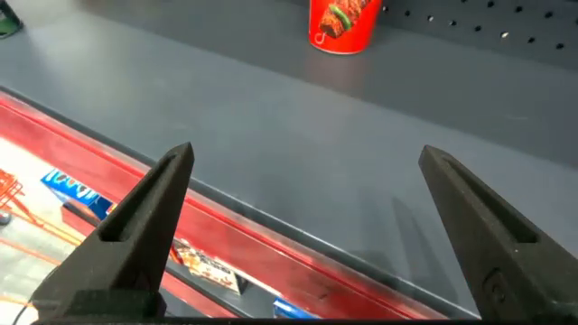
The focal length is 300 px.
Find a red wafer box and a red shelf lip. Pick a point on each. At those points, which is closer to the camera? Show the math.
Red wafer box: at (341, 18), depth ~ 26.8 cm
Red shelf lip: at (318, 283), depth ~ 16.3 cm
Compare the depths: 16.3 < 26.8
Answer: red shelf lip
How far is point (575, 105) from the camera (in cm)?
23.6
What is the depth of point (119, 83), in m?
0.253
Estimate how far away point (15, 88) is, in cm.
25.0
